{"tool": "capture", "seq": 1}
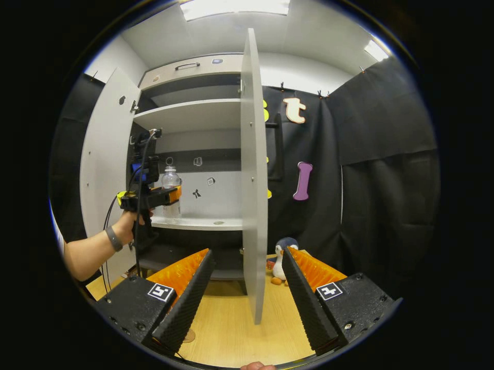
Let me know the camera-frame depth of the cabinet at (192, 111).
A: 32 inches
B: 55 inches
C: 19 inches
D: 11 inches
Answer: C
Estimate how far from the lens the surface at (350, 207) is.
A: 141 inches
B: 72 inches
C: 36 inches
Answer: C
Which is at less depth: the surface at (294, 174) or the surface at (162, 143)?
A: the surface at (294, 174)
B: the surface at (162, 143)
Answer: B
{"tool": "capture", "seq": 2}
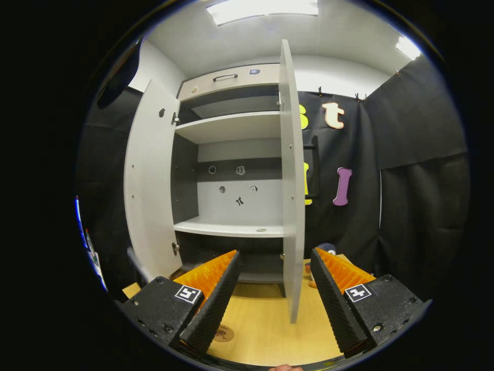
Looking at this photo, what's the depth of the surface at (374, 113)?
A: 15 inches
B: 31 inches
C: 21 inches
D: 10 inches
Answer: B
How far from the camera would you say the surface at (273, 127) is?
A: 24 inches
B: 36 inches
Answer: A
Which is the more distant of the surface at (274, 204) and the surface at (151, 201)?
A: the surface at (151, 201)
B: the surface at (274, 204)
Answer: B
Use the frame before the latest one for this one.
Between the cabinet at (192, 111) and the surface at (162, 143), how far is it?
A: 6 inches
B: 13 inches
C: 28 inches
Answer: B
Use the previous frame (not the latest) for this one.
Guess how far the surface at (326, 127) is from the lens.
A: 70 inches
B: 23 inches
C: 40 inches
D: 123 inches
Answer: C
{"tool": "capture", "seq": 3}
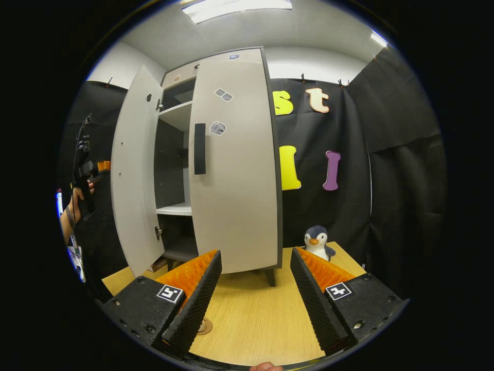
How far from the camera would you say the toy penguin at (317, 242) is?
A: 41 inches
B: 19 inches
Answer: B
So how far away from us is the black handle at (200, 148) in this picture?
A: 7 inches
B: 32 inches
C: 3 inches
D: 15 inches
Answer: D
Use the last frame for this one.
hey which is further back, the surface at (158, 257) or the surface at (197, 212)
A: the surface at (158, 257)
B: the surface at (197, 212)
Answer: A
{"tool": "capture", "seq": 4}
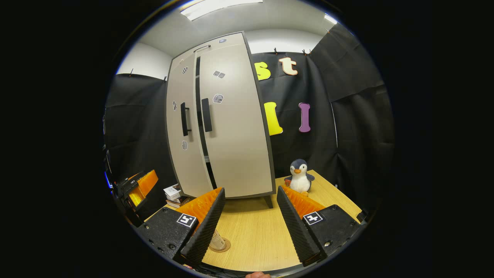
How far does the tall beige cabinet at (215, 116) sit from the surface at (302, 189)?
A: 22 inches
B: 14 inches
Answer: A
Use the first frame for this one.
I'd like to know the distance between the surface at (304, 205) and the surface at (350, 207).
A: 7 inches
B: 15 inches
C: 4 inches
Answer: B
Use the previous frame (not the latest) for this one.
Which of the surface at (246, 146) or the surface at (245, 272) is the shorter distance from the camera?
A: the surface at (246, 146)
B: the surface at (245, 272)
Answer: A
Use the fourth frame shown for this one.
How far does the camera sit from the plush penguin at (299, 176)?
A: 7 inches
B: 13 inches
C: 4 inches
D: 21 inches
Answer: D
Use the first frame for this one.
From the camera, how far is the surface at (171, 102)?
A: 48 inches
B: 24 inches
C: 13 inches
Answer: B
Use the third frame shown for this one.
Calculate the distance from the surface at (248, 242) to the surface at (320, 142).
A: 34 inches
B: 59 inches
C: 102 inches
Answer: A
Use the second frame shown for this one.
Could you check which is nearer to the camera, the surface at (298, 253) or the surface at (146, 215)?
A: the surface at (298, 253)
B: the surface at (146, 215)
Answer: A
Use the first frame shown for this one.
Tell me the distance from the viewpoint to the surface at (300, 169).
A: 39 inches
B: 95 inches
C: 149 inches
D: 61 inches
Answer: A
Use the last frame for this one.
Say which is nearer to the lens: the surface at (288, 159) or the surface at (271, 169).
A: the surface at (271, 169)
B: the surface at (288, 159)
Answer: A
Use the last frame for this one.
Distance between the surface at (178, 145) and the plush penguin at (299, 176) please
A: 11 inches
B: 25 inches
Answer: B
